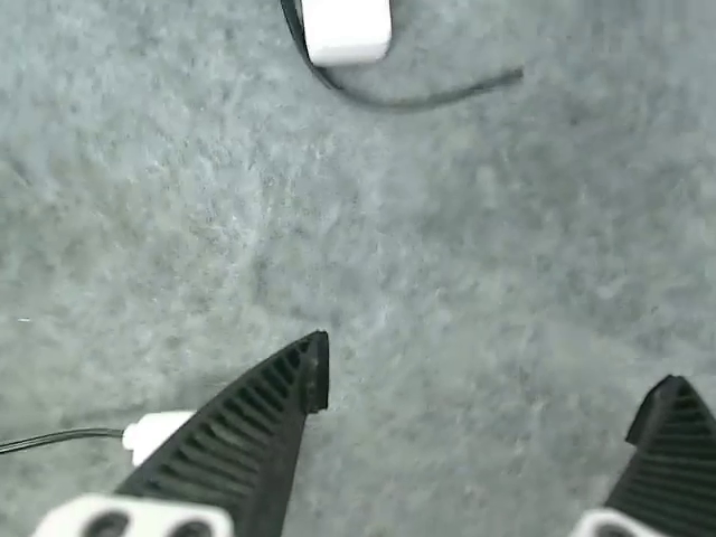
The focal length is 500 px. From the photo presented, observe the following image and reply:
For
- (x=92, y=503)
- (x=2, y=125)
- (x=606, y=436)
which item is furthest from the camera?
(x=606, y=436)

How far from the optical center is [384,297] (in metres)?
0.210

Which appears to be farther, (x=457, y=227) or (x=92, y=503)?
(x=457, y=227)

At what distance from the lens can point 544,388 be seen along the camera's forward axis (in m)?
0.217

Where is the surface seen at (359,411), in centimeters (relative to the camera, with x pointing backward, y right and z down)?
(-21.4, -0.4, 6.0)

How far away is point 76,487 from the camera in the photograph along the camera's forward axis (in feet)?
0.694

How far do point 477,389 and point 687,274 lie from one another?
3.98 inches

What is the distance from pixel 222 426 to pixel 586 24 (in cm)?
20.1

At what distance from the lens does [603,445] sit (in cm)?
22.0

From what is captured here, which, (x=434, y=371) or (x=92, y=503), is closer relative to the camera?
(x=92, y=503)

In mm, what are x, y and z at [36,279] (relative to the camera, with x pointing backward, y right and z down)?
(-202, -133, 4)

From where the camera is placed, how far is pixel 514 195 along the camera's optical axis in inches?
8.16

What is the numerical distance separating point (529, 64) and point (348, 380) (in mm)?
148

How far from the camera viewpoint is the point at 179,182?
20.1 centimetres

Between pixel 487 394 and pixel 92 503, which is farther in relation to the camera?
pixel 487 394

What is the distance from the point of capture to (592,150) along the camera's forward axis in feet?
0.678

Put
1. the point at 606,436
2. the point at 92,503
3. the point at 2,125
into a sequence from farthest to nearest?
the point at 606,436
the point at 2,125
the point at 92,503

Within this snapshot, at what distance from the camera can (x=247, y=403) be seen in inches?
4.00

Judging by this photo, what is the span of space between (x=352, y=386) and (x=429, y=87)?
0.126m

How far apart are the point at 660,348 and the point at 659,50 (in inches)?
4.83

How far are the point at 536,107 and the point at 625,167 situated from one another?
4.5 centimetres

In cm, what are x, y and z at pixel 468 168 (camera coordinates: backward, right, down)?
(-20.5, 4.0, -4.1)

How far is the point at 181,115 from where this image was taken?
0.198m
